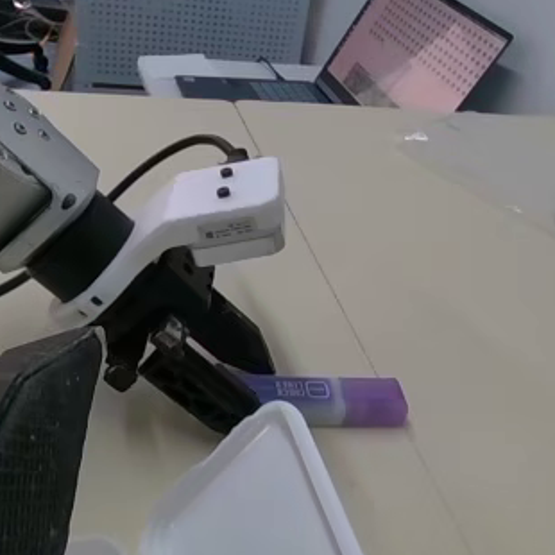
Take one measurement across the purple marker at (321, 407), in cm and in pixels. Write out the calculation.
Physical size: about 2.5 cm
Endpoints: (321, 427), (322, 378)
Size in the image = sqrt((322 - 321)^2 + (427 - 378)^2) = 49 px
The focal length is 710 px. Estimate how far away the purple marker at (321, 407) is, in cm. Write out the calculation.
Distance = focal length * physical size / size in the image = 710 * 2.5 / 49 = 36.2 cm
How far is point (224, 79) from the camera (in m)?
1.189
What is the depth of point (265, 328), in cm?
42.3
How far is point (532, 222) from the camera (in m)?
0.619
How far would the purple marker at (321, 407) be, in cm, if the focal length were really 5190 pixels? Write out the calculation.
Distance = focal length * physical size / size in the image = 5190 * 2.5 / 49 = 264.8 cm
